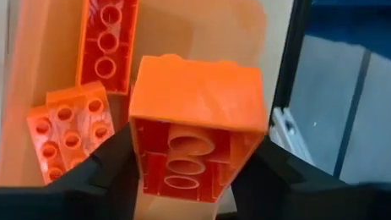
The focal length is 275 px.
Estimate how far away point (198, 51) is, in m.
0.23
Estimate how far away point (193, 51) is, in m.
0.23
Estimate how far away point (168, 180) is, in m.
0.10
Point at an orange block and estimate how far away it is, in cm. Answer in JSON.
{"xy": [198, 101], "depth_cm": 6.6}
